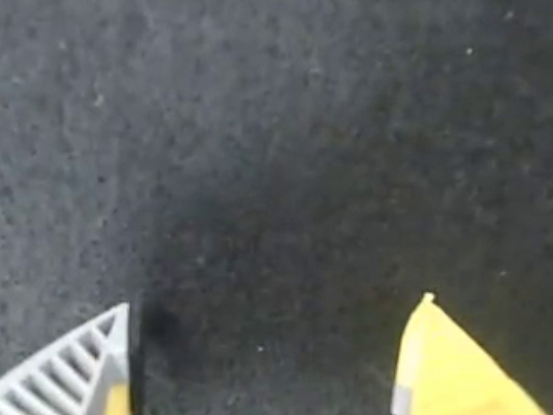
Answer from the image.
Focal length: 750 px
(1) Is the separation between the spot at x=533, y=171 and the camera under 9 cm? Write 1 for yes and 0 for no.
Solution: 0
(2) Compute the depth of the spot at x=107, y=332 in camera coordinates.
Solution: 11.2 cm
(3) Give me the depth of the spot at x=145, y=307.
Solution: 12.0 cm
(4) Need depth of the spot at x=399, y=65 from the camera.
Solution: 11.6 cm
